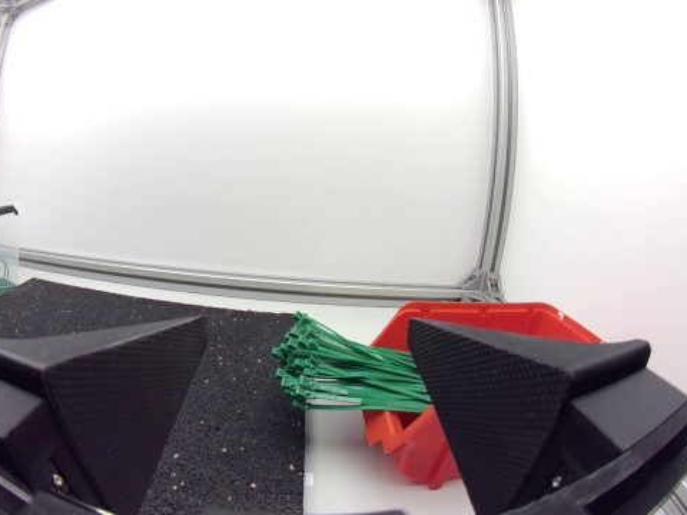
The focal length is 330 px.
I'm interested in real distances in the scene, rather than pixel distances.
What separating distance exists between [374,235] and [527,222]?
305 millimetres

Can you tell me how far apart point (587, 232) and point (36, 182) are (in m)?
1.14

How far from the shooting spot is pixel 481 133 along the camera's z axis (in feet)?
1.98

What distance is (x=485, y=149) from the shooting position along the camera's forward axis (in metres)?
0.61

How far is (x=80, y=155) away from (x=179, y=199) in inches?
11.27

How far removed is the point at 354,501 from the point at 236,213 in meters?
0.53

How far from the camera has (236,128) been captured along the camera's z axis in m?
0.56

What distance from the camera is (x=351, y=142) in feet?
1.93

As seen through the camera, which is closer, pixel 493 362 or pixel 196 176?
pixel 493 362

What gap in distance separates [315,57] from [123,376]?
0.63 m

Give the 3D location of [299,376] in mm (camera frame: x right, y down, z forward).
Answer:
(-34, 98, 253)

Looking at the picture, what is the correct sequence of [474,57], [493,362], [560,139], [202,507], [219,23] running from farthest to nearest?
[474,57]
[219,23]
[560,139]
[202,507]
[493,362]

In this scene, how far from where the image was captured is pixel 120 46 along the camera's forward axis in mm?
469

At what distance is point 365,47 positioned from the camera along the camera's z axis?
0.54 metres

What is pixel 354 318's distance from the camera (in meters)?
0.57

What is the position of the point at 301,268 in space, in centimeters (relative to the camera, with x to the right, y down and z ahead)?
(-8.4, 2.2, 64.4)

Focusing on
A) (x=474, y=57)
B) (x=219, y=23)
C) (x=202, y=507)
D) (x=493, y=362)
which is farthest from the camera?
(x=474, y=57)

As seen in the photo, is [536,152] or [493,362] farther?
[536,152]

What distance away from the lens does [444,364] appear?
0.302 feet

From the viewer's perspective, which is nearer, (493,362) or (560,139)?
(493,362)

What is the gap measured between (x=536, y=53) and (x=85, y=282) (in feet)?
3.36

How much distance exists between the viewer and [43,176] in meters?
0.52

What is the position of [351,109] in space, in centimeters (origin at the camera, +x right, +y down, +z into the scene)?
(1.9, -27.8, 57.0)
